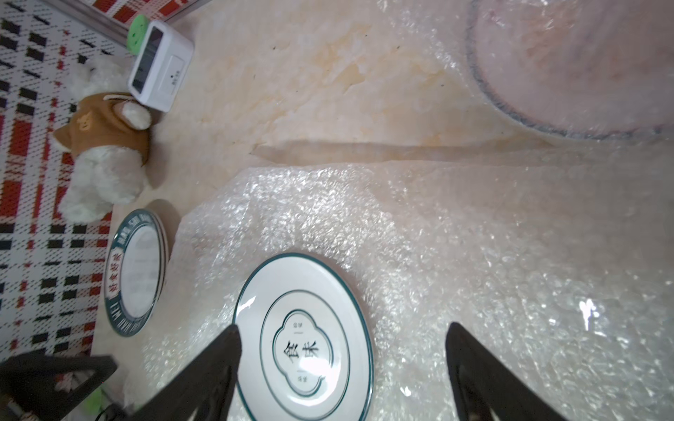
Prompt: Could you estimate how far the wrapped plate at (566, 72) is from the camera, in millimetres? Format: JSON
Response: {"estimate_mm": 178}

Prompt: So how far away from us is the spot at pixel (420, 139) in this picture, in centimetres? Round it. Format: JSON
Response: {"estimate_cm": 22}

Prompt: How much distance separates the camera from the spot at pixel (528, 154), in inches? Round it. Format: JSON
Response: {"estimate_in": 7}

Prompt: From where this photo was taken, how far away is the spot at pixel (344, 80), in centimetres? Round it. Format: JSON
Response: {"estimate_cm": 27}

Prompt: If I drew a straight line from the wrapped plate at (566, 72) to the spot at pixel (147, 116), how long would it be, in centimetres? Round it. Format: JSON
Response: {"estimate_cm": 61}

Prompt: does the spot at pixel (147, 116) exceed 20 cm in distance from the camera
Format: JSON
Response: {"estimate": true}

